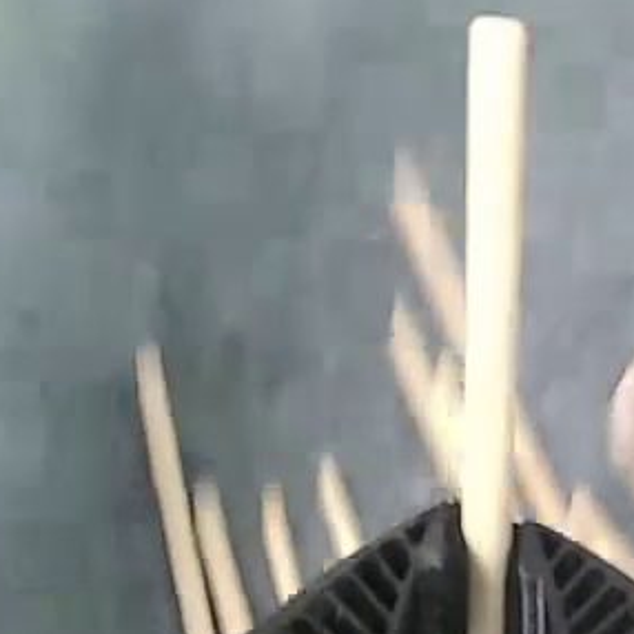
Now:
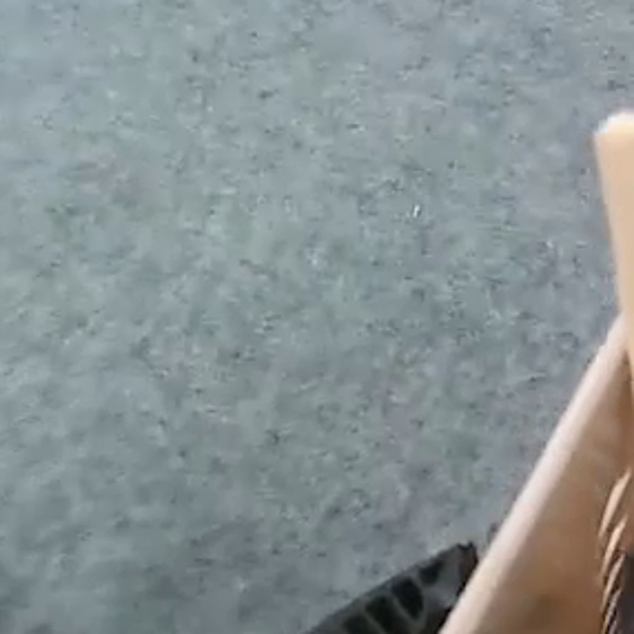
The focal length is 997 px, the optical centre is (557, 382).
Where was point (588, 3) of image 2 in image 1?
out of view
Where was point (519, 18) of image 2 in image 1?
out of view
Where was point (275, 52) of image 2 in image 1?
out of view
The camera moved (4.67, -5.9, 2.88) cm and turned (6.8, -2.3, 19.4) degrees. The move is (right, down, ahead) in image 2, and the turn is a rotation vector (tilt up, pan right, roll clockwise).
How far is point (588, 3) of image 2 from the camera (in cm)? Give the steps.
In image 1: out of view, so can't triangulate
Estimated depth ≈ 35.5 cm
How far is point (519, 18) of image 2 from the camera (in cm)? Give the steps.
In image 1: out of view, so can't triangulate
Estimated depth ≈ 35.2 cm
